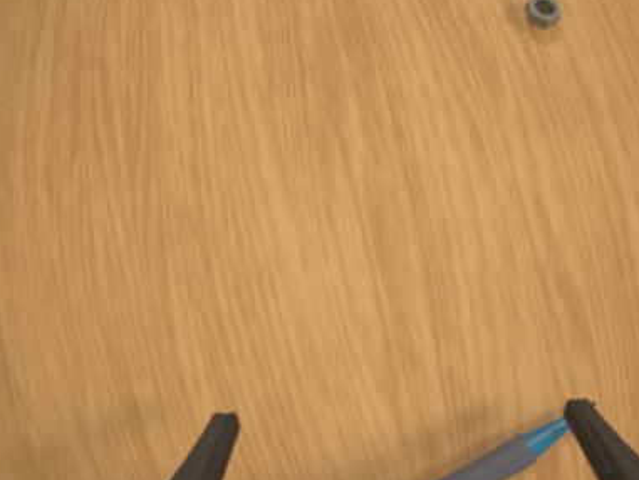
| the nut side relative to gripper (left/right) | Right |
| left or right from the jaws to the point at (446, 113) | Right |
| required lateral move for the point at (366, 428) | Left |
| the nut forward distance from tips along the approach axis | 0.072 meters |
